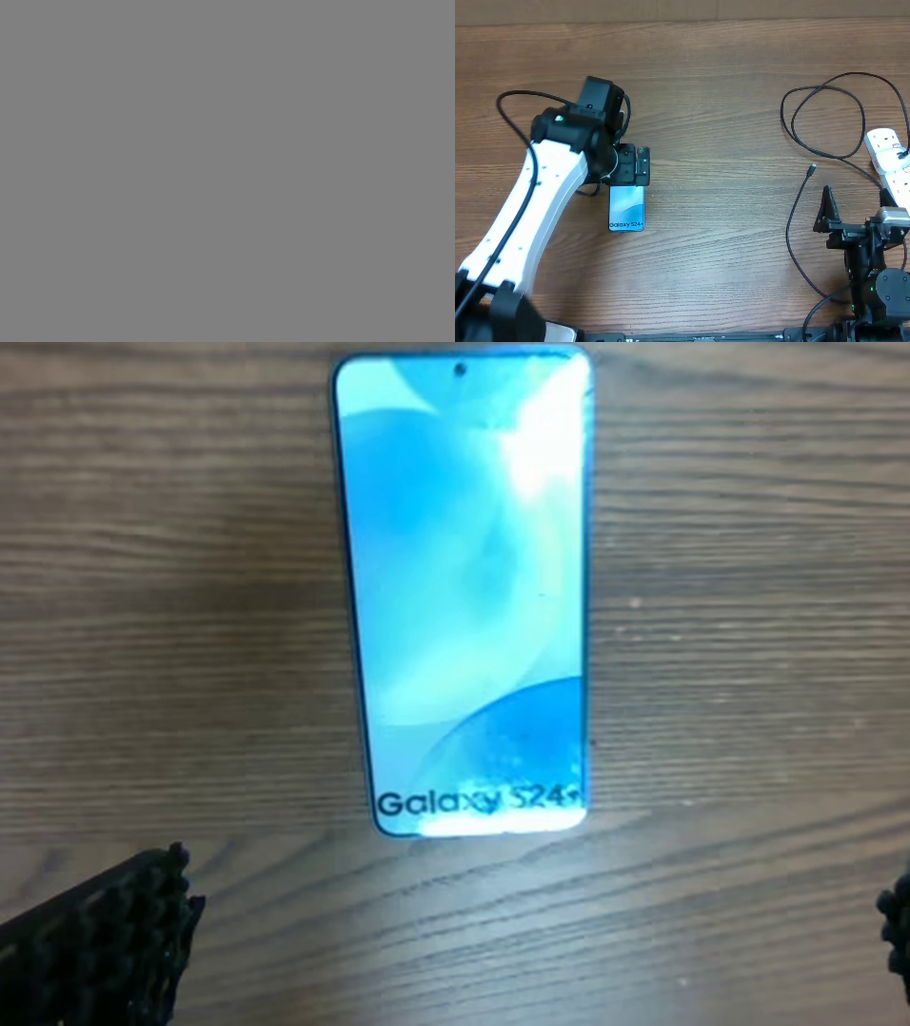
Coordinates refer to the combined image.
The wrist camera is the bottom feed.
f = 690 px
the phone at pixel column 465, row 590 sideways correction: Left by 0.6 inches.
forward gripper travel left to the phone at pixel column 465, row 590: 5.2 inches.
